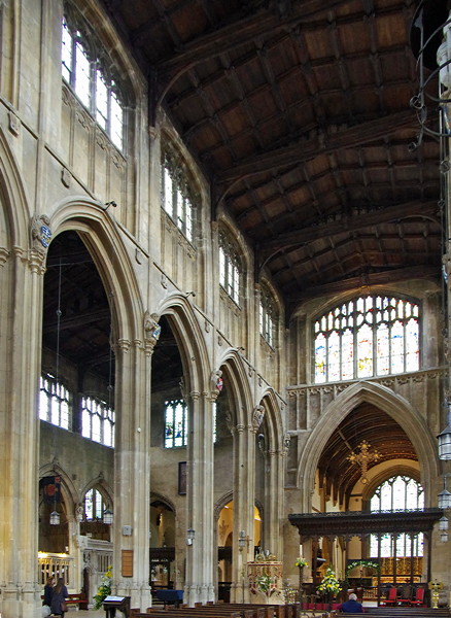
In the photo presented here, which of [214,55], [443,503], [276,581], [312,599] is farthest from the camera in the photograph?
[312,599]

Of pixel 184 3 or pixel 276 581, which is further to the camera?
pixel 276 581

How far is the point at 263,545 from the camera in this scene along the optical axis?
120 feet

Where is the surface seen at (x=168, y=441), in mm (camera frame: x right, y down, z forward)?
(-2746, 6357, 39875)

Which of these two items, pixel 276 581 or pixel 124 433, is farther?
pixel 276 581

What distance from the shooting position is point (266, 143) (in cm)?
2998

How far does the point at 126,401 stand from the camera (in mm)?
22438

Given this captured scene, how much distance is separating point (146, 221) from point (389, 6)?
928 centimetres

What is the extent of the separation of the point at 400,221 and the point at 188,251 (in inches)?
460

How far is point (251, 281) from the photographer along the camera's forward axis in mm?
35344

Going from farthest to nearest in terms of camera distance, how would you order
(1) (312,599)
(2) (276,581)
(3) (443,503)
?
(1) (312,599), (2) (276,581), (3) (443,503)

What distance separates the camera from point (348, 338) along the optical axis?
39938 millimetres

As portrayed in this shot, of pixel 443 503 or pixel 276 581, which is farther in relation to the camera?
pixel 276 581

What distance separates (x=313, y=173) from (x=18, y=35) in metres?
16.6

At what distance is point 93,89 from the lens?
22047 millimetres

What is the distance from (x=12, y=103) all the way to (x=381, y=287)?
25214 millimetres

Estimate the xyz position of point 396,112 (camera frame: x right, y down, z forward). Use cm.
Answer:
(580, -664, 2808)

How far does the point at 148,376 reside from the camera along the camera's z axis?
76.1 feet

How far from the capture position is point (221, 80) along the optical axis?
26641 mm

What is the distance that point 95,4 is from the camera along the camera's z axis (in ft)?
72.0

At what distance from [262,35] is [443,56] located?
13.3 m

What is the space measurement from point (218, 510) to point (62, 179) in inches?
914

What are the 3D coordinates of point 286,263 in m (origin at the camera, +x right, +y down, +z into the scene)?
(2.85, -2.13, 38.62)
